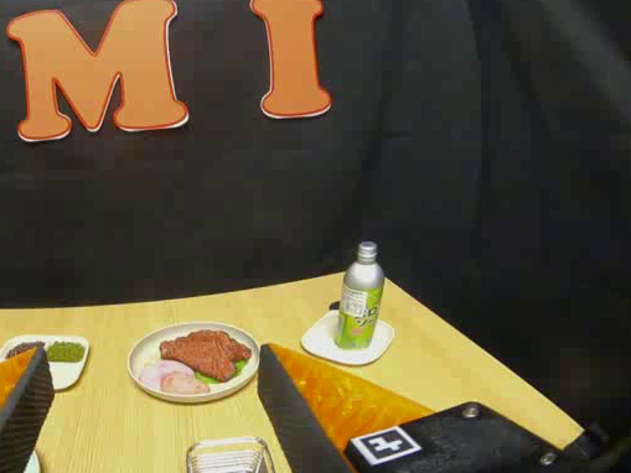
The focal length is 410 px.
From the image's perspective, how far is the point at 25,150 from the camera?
0.662 metres

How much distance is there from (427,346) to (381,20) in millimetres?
770

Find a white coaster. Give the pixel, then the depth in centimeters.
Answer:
(347,355), 61.3 centimeters

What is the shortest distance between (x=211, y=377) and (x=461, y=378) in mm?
375

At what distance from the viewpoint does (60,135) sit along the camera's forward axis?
67.6cm

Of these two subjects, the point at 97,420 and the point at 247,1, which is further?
the point at 247,1

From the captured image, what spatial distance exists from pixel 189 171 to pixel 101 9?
0.440m

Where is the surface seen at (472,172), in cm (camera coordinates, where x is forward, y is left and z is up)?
(102.4, -43.4, 16.9)

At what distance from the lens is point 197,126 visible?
76.7 centimetres

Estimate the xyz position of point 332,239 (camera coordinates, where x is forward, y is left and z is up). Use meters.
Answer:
(0.959, -0.042, -0.009)

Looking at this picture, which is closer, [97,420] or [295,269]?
[97,420]

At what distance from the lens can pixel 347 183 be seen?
0.917 m

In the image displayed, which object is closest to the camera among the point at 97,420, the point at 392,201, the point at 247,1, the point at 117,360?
the point at 97,420

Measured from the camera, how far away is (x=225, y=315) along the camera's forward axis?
760 mm

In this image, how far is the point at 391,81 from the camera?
2.864 feet

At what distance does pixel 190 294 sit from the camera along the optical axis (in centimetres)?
89.6

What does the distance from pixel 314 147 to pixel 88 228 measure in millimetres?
530

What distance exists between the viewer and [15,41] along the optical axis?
0.569 m
